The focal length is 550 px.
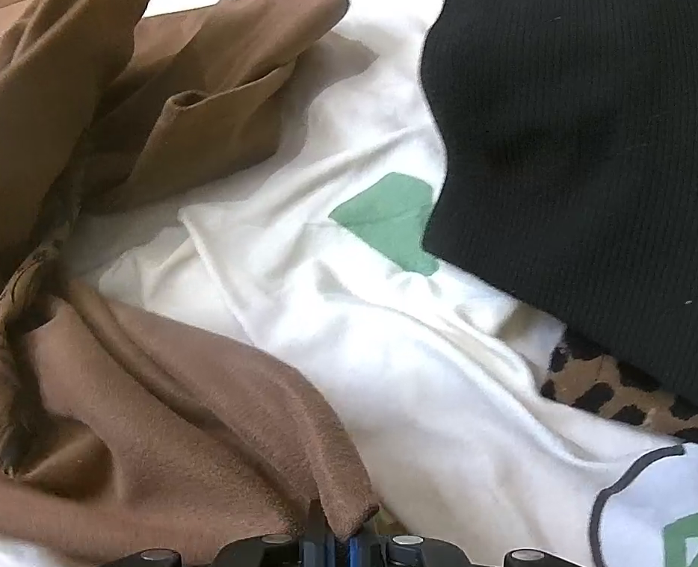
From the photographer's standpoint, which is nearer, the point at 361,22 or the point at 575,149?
the point at 575,149

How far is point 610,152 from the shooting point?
7.05 inches

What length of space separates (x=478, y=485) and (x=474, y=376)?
1.53 inches

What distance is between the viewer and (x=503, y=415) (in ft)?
0.616

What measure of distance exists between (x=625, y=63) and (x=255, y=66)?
180 millimetres

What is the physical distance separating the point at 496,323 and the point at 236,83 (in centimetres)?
17.8

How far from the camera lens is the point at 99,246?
0.288 meters

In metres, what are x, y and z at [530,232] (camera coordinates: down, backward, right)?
(-0.020, -0.198, 0.067)

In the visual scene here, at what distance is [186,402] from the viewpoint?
0.576ft

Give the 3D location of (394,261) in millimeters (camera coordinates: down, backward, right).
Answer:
(-9, -238, 20)

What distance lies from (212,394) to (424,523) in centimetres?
8.6

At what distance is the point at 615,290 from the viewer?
178mm

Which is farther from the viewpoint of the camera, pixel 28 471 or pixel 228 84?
pixel 228 84

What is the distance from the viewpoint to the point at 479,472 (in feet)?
0.599

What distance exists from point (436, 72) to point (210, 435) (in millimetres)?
152

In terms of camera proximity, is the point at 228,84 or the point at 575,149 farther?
the point at 228,84

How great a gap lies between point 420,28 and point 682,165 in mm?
197

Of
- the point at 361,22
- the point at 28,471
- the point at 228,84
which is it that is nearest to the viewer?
the point at 28,471

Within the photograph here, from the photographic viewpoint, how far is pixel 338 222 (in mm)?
255

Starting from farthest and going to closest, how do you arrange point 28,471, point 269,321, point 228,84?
1. point 228,84
2. point 269,321
3. point 28,471

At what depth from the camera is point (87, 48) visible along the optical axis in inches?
8.28

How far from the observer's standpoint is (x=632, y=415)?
17.2 centimetres

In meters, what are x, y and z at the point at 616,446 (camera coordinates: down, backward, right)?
(0.054, -0.172, 0.094)
